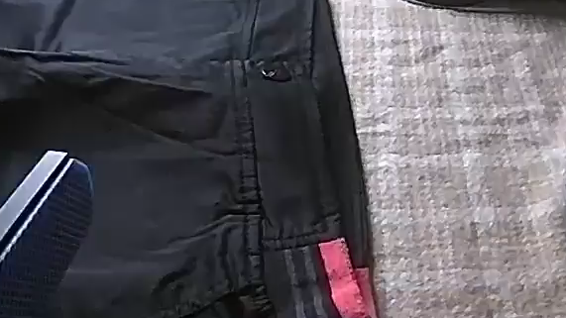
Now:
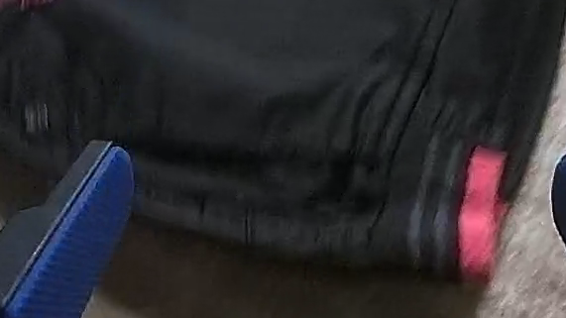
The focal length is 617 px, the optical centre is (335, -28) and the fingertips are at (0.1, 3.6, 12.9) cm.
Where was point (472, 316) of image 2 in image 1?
out of view
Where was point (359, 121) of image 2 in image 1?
[227, 266]
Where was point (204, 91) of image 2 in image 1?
[110, 298]
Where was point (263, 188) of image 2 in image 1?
out of view
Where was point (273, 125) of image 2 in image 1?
[168, 298]
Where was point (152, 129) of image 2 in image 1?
out of view
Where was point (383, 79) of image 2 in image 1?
[229, 229]
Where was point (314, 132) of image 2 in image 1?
[199, 288]
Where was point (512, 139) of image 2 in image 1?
[345, 222]
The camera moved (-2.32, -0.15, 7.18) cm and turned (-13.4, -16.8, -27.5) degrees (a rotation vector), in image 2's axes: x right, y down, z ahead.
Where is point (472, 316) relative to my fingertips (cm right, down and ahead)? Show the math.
Same point in image 1: out of view, so can't triangulate
Estimated depth ≈ 19.6 cm
Right of the camera ≈ 5.0 cm
Down from the camera ≈ 12.6 cm
From the fingertips = (right, down, depth) - fingertips = (5.0, 12.6, 19.6) - (0.1, 3.6, 12.9) = (4.9, 9.0, 6.7) cm
Would closing now pinch that exact spot? no
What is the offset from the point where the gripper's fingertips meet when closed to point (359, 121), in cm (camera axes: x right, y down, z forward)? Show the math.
Same point in image 1: (227, 266)
Lens distortion: too large to triangulate
Estimated depth ≈ 22.8 cm
Right of the camera = (x - centre x) · depth / focal length = (359 - 335) · 22.8 / 617 = 0.9 cm
Down from the camera = (y - centre y) · depth / focal length = (121 - (-28)) · 22.8 / 617 = 5.5 cm
From the fingertips = (right, down, depth) - fingertips = (0.9, 5.5, 22.8) - (0.1, 3.6, 12.9) = (0.8, 1.9, 9.9) cm
Would closing now pinch that exact spot? no
